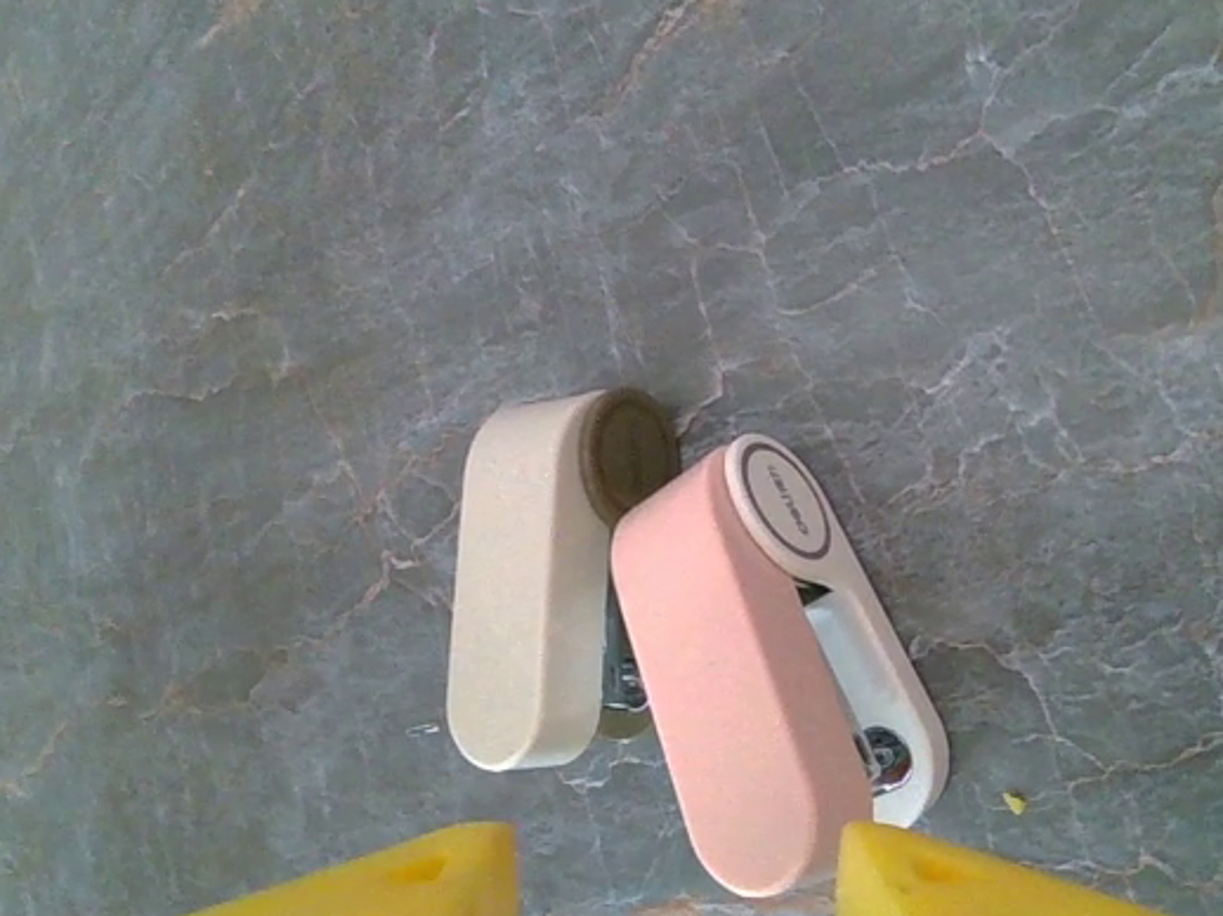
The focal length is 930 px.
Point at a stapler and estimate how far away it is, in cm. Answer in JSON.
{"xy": [799, 728], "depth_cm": 12.0}
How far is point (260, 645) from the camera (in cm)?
26.5
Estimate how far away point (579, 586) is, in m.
0.15
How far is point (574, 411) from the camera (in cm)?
15.5
